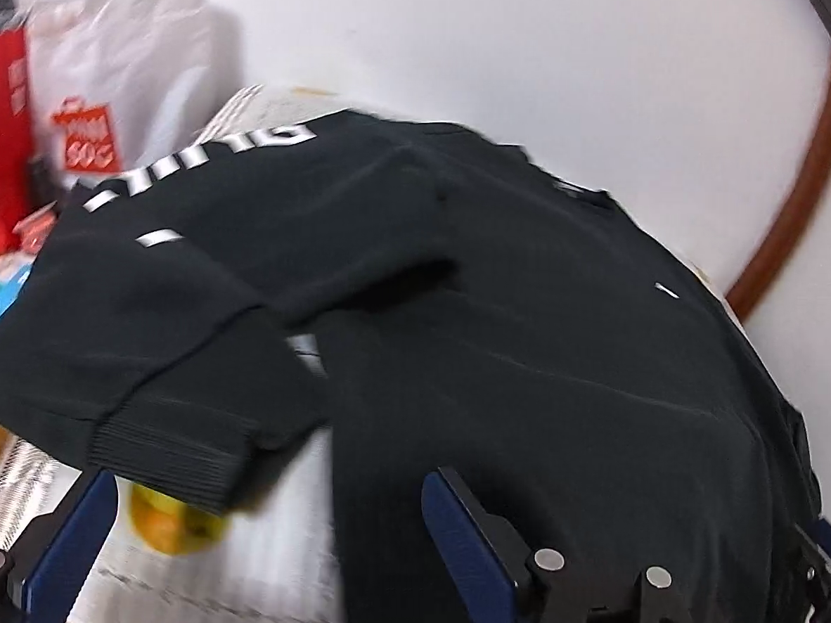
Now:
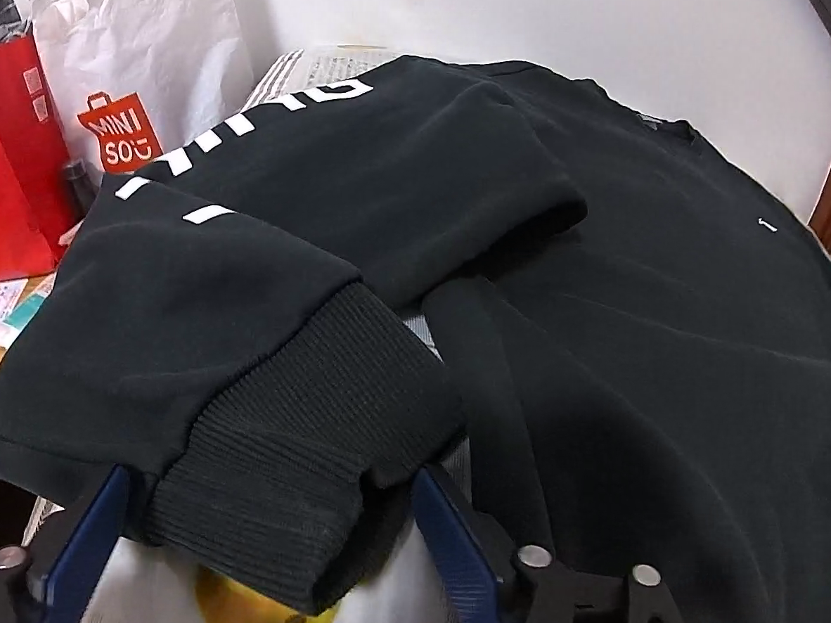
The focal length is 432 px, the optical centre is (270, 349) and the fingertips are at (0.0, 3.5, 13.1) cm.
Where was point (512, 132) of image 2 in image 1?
[414, 195]
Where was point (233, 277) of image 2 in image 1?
[171, 292]
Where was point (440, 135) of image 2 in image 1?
[353, 192]
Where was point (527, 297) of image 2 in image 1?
[398, 329]
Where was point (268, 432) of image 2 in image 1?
[186, 405]
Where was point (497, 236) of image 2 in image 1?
[376, 279]
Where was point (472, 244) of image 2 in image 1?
[355, 283]
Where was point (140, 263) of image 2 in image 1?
[100, 270]
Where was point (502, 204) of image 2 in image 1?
[384, 255]
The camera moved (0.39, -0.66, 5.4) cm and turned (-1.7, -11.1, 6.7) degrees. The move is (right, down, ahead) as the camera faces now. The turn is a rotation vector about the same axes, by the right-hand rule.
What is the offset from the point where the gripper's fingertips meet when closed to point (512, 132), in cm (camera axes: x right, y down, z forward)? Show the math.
In image 1: (414, 195)
Lens distortion: too large to triangulate
Depth by eye ≈ 17.3 cm
Right of the camera ≈ 12.2 cm
Down from the camera ≈ -11.0 cm
Offset = (right, down, depth) - fingertips = (12.2, -11.0, 17.3) - (0.0, 3.5, 13.1) = (12.2, -14.5, 4.2) cm
If I closed now, would that point be between the fingertips? no
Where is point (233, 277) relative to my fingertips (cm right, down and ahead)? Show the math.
In image 1: (171, 292)
Lens distortion: too large to triangulate
Depth by eye ≈ 13.9 cm
Right of the camera = (x - centre x) · depth / focal length = (233 - 270) · 13.9 / 432 = -1.2 cm
Down from the camera = (y - centre y) · depth / focal length = (277 - 349) · 13.9 / 432 = -2.3 cm
Offset = (right, down, depth) - fingertips = (-1.2, -2.3, 13.9) - (0.0, 3.5, 13.1) = (-1.2, -5.8, 0.8) cm
If I closed now, would that point be between the fingertips? no
